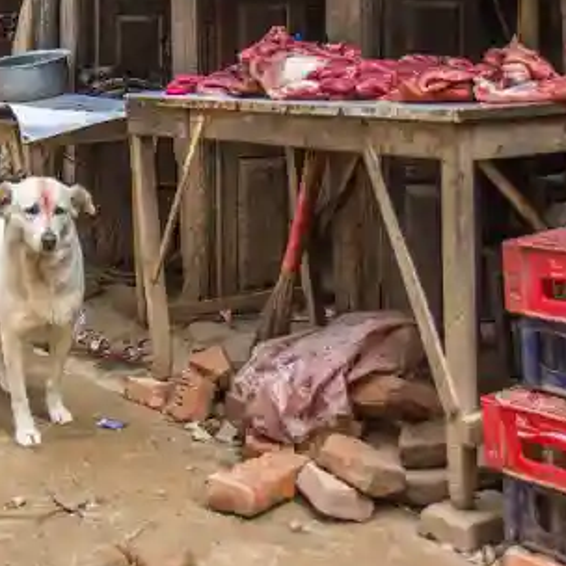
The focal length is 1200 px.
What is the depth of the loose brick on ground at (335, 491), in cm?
407.8
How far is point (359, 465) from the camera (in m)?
4.17
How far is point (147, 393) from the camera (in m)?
5.41
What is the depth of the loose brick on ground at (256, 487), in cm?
416.4
